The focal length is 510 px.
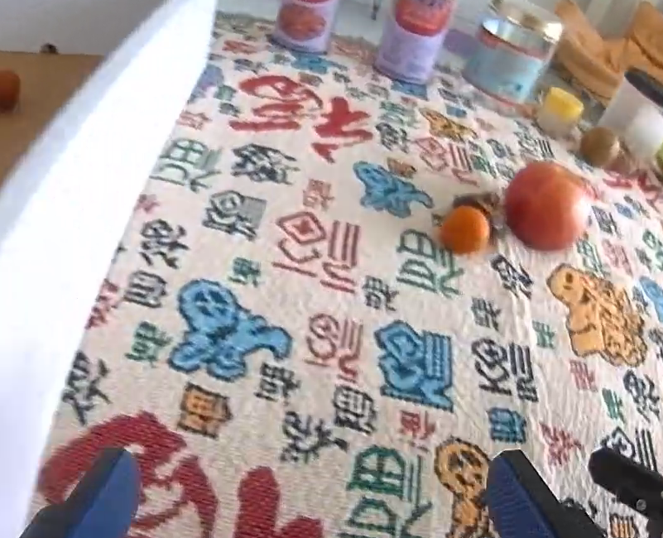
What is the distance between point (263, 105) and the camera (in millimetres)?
415

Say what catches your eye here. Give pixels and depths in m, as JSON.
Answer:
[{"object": "box", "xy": [117, 101], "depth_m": 0.213}]

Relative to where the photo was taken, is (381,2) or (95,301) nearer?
(95,301)

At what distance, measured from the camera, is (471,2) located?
2469mm

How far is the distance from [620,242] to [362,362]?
0.315m

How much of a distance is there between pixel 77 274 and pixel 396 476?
0.557 feet

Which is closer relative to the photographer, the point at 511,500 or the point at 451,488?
the point at 511,500

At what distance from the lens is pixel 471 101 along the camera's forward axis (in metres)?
0.543

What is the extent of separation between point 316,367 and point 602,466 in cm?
14.1

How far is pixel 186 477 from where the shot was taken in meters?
0.191

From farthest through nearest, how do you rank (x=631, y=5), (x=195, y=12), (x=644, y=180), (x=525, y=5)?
(x=631, y=5) → (x=644, y=180) → (x=525, y=5) → (x=195, y=12)

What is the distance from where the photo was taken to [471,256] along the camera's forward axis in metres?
0.340

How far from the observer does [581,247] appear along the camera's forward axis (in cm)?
39.2

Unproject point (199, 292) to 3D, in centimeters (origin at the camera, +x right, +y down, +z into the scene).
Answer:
(-6.9, 1.2, 26.1)

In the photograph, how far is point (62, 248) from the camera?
0.181 metres

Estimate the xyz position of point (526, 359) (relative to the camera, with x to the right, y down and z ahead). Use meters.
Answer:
(0.117, 0.052, 0.286)

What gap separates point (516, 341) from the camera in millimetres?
294

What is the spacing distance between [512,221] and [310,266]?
17.0 centimetres
